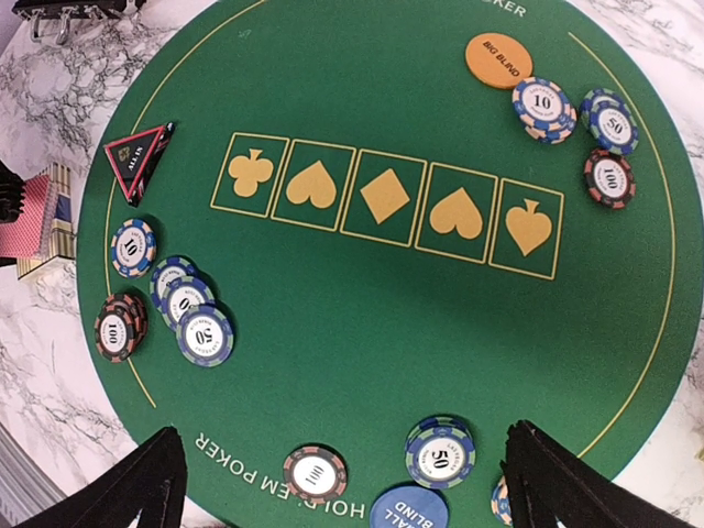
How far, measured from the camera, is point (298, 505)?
206mm

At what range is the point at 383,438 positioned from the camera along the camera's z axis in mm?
206

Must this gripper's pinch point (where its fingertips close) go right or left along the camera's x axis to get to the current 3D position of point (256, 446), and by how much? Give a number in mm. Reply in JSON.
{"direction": "left", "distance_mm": 56}

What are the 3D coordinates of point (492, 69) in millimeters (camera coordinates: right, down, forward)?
(103, -132, 226)

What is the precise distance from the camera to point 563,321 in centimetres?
20.0

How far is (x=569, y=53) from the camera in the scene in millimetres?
222

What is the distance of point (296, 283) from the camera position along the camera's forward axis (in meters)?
0.23

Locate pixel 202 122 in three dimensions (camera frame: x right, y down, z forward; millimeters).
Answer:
(-103, -102, 254)

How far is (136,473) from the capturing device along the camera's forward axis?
0.222 ft

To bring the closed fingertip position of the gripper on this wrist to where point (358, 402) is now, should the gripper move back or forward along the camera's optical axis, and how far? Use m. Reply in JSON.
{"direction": "forward", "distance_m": 0.118}

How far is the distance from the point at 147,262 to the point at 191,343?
2.51 inches

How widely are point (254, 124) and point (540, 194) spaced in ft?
0.64

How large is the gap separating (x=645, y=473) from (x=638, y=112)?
259 millimetres

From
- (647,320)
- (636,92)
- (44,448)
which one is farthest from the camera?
(44,448)

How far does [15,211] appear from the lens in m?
0.19

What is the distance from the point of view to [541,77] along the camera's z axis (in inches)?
8.75

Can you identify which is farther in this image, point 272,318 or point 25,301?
point 25,301

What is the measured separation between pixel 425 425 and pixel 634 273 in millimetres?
165

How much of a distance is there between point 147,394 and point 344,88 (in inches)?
9.92

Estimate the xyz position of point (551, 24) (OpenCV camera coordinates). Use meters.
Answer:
(0.164, -0.186, 0.227)

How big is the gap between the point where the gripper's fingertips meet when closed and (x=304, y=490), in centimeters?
14.4

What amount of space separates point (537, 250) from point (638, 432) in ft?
0.48

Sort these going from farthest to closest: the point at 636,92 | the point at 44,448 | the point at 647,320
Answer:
the point at 44,448, the point at 636,92, the point at 647,320

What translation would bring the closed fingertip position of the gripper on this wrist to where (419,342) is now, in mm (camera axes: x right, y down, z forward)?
(42, -5, 118)

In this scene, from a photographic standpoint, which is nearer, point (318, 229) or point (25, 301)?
point (318, 229)

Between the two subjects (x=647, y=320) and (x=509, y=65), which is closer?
(x=647, y=320)

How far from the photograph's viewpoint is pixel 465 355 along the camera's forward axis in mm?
206
